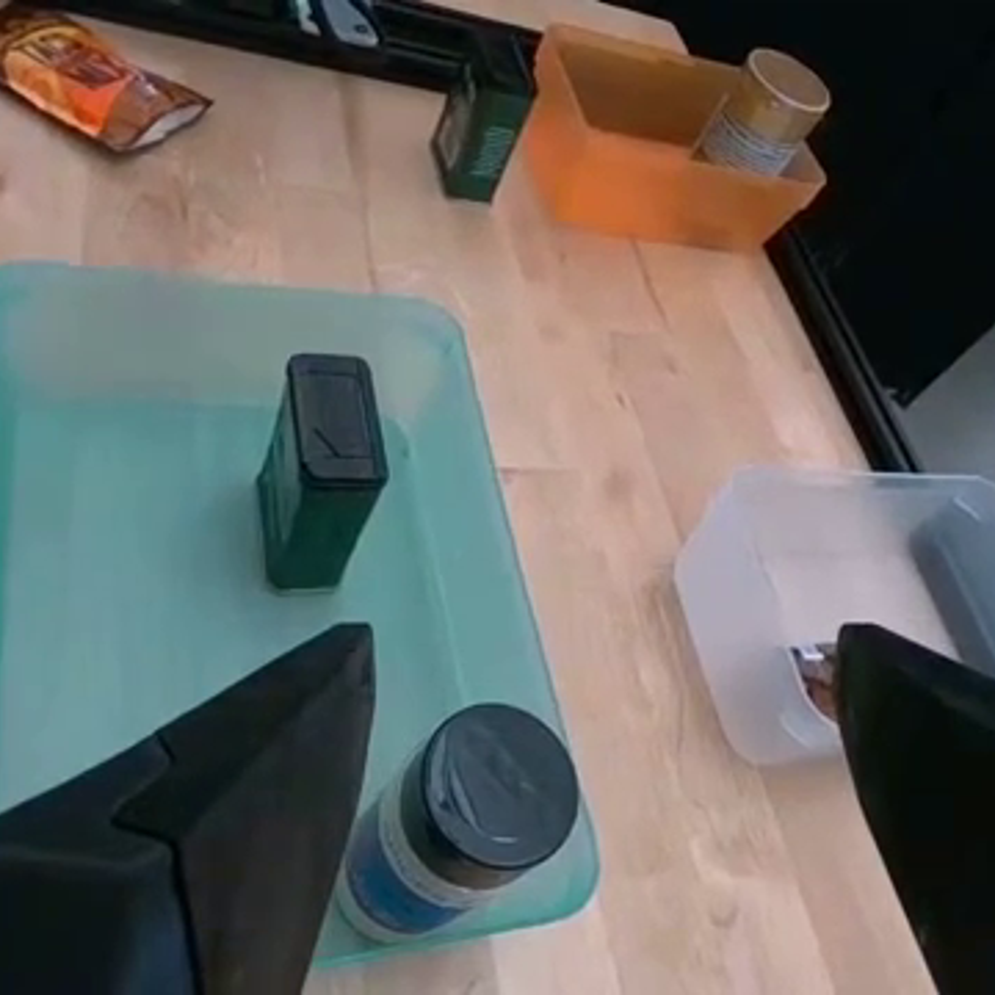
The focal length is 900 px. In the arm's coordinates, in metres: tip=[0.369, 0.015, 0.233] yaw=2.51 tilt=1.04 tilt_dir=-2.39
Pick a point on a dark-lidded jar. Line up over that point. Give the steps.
Dark-lidded jar: at (471, 816)
Spot straight below the gripper: (324, 980)
Gap right in the image ≈ 0.018 m
Gap up in the image ≈ 0.022 m
Image right, in the arm's axes = (cos(yaw), sin(yaw)) = (cos(2.51), sin(2.51)) = (-0.807, 0.590)
Image up, in the arm's axes = (-sin(yaw), cos(yaw)) = (-0.590, -0.807)
Move = gap right × image right + gap up × image up = 0.018 × (-0.807, 0.590) + 0.022 × (-0.590, -0.807) = (-0.028, -0.007) m
New position = tip + move = (0.369, 0.015) + (-0.028, -0.007) = (0.341, 0.008) m
Length of the move = √((-0.028)² + (-0.007)²) = 0.029 m
Lined up before the move (within 0.02 m)? 0.029 ≥ 0.02, so no
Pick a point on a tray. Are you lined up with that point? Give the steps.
Tray: at (114, 609)
Spot straight below the gripper: (324, 980)
Gap right in the image ≈ -0.096 m
Gap up in the image ≈ 0.118 m
Image right, in the arm's axes = (cos(yaw), sin(yaw)) = (cos(2.51), sin(2.51)) = (-0.807, 0.590)
Image up, in the arm's axes = (-sin(yaw), cos(yaw)) = (-0.590, -0.807)
Move = gap right × image right + gap up × image up = -0.096 × (-0.807, 0.590) + 0.118 × (-0.590, -0.807) = (0.008, -0.152) m
New position = tip + move = (0.369, 0.015) + (0.008, -0.152) = (0.377, -0.137) m
Length of the move = √(0.008² + (-0.152)²) = 0.152 m
Lined up (within 0.02 m)? 0.152 ≥ 0.02, so no
